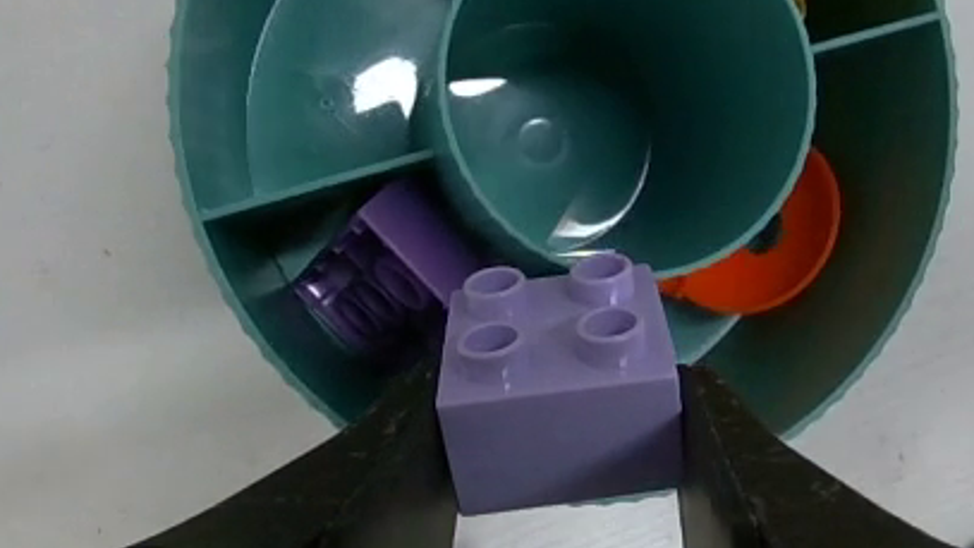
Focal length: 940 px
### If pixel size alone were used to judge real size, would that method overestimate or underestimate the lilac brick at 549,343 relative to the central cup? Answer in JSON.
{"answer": "overestimate"}

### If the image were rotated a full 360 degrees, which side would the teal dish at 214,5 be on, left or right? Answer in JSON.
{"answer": "left"}

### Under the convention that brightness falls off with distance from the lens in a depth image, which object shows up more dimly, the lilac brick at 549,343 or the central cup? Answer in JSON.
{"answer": "the central cup"}

